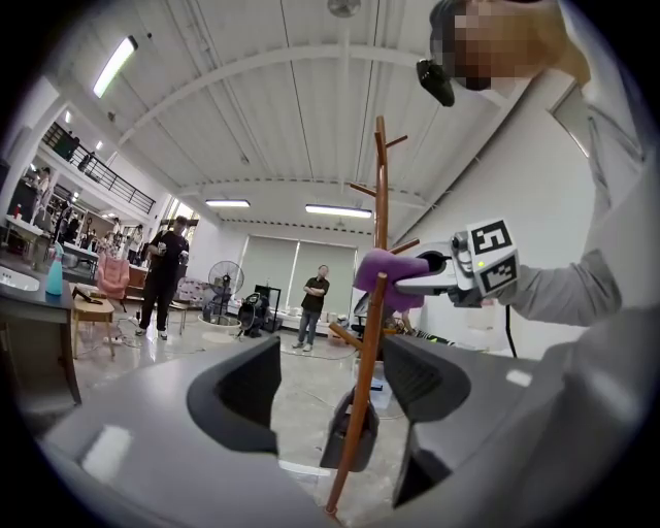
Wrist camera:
1. From where the camera is, is the cloth at (389, 272) the more distant one compared to pixel (271, 235)?
No.
2. From where the camera is, is the pole at (371, 340) the more distant one compared to pixel (192, 219)?
No.
3. From where the camera is, is pixel (396, 138) the more distant one compared to pixel (261, 178)?
No.
4. From where the camera is, is pixel (458, 166) the more distant one compared to pixel (293, 202)?
No.
5. Find the real distance, not the image one, between pixel (293, 202) and the cloth at (389, 272). Answer in a sentence.
The actual distance between pixel (293, 202) and the cloth at (389, 272) is close to 3.31 m.
6. What distance separates pixel (369, 367) from the camera? Tell me briefly.
Judging by eye, pixel (369, 367) is 0.28 m from the camera.
7. Report the point-to-point distance between pixel (396, 138) and the pole at (371, 340). Answer in a sentence.
The distance of pixel (396, 138) from the pole at (371, 340) is about 2.12 m.
8. Distance of pixel (458, 166) relative to pixel (192, 219)? Answer in a sentence.
A string stretched from pixel (192, 219) to pixel (458, 166) would measure 7.11 m.
